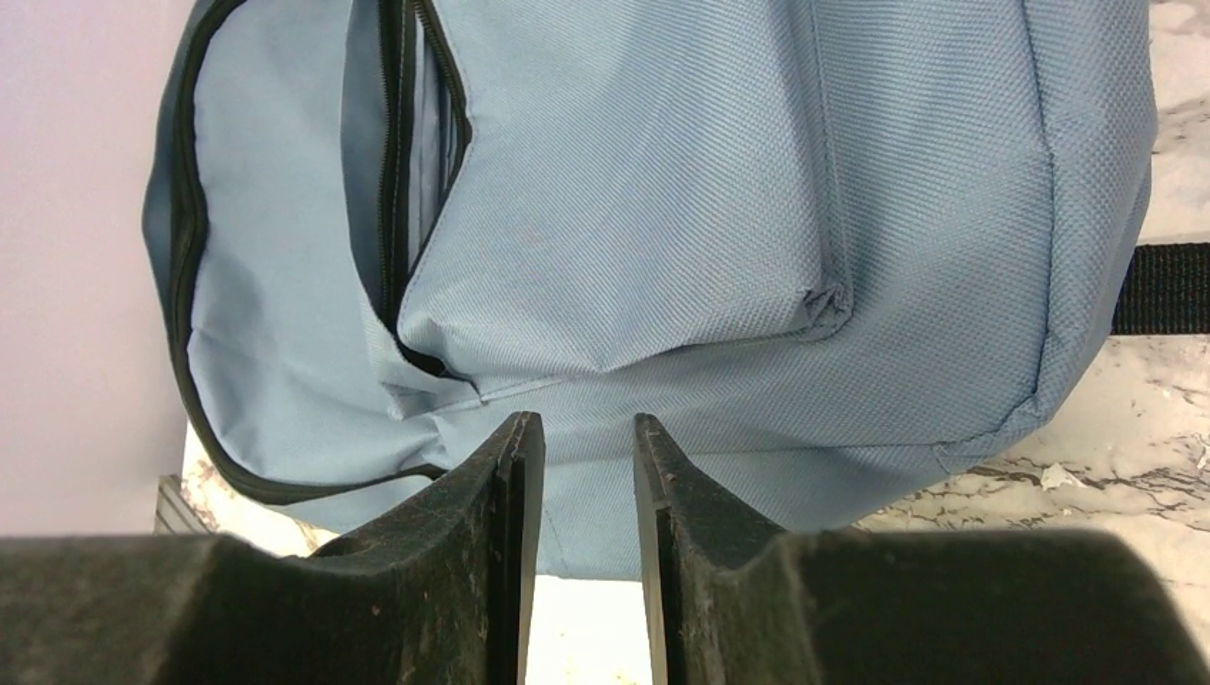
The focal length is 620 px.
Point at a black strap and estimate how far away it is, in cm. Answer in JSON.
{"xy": [1163, 286], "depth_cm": 17.1}
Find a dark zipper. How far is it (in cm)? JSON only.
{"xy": [393, 186], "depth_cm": 24.9}
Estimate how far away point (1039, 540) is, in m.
0.033
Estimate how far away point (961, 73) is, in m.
0.132
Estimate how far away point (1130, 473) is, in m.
0.176
